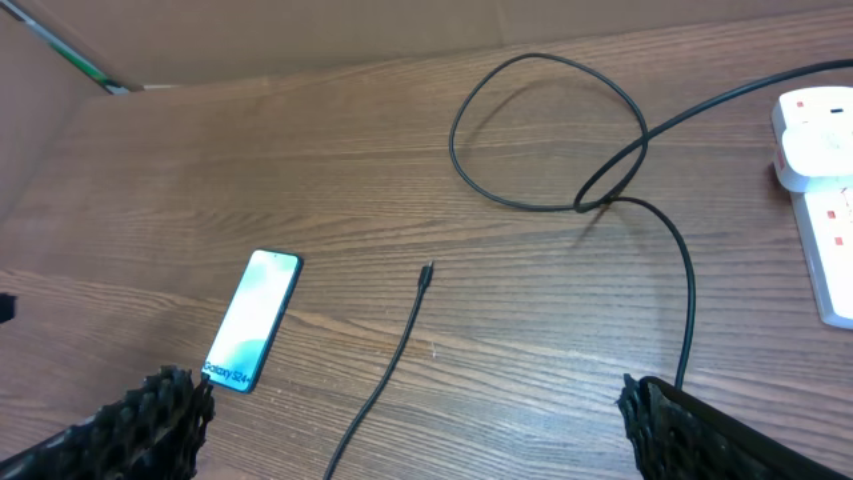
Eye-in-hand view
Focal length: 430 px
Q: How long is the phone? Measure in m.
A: around 0.157 meters
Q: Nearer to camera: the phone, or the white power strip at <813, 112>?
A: the white power strip
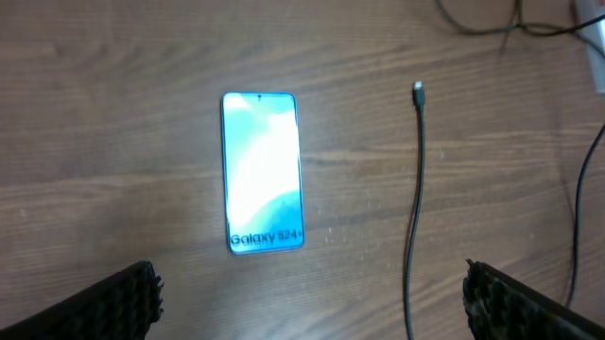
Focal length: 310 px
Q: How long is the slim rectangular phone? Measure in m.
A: around 0.156 meters
